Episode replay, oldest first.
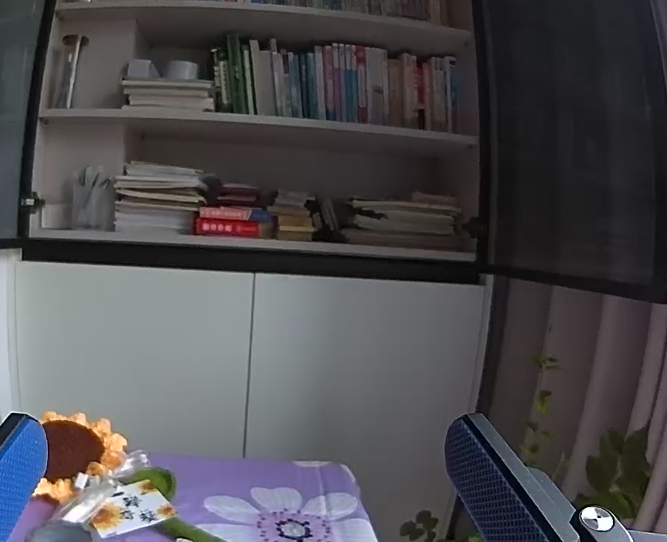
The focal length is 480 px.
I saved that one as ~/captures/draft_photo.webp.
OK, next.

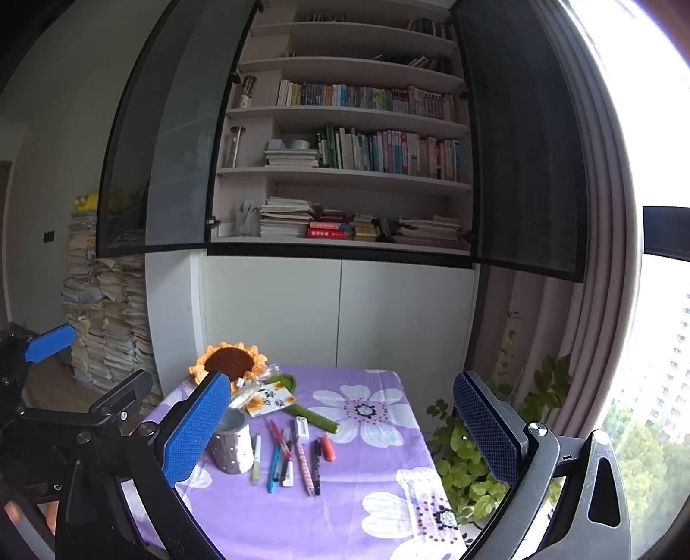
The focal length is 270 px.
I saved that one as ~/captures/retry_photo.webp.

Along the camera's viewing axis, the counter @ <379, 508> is 11.6 inches out.
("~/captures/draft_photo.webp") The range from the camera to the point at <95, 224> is 35.7 inches.
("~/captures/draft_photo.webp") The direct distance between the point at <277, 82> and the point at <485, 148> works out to 20.0 inches.
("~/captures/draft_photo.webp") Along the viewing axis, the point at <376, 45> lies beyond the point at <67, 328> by 9.6 inches.
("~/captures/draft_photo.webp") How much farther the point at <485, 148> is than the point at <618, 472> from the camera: 15.7 inches.
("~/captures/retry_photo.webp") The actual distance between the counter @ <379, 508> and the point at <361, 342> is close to 27.0 inches.
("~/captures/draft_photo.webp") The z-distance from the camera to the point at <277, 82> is 42.0 inches.
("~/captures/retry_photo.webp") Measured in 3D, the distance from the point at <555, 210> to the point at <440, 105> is 30.8 inches.
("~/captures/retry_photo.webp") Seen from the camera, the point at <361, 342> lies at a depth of 38.0 inches.
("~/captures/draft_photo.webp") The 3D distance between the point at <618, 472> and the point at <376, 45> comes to 42.0 inches.
